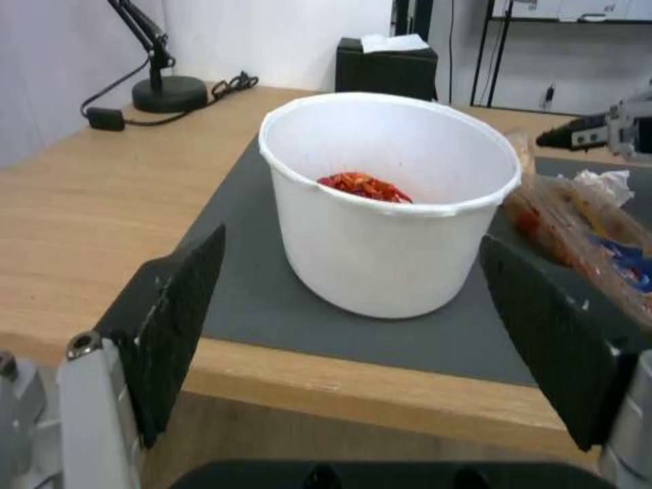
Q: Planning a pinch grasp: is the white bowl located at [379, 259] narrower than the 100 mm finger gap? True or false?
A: false
